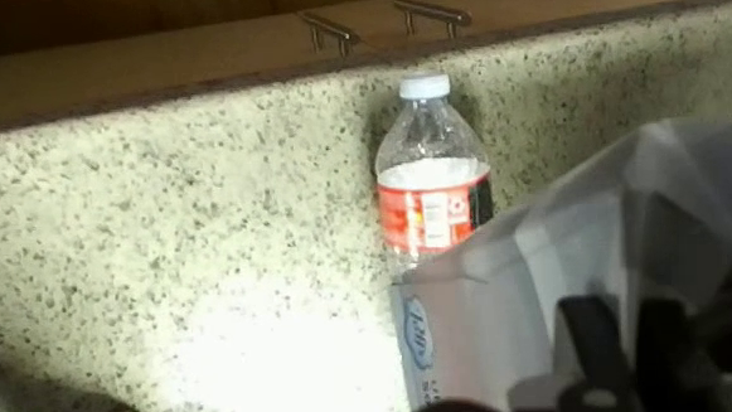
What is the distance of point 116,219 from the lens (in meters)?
0.53

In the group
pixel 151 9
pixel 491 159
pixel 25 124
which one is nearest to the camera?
pixel 25 124

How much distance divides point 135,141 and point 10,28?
0.86 metres

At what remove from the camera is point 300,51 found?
78.6cm

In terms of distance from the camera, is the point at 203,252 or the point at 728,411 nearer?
the point at 728,411

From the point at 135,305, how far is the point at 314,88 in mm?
160

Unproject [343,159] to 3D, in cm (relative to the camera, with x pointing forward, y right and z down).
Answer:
(54.7, -1.2, -2.7)

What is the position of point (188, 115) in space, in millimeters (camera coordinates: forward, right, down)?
(524, -96, -49)

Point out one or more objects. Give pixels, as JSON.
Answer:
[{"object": "box", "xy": [468, 325]}]

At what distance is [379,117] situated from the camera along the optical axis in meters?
0.55

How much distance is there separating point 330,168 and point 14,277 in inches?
7.17

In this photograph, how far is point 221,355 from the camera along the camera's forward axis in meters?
0.56

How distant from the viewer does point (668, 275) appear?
161 mm

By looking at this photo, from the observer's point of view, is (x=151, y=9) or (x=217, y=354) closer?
(x=217, y=354)

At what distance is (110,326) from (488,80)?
0.26 meters

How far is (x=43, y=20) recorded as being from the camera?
4.237ft

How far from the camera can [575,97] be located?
57.7cm

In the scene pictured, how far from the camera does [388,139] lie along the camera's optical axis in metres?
0.52
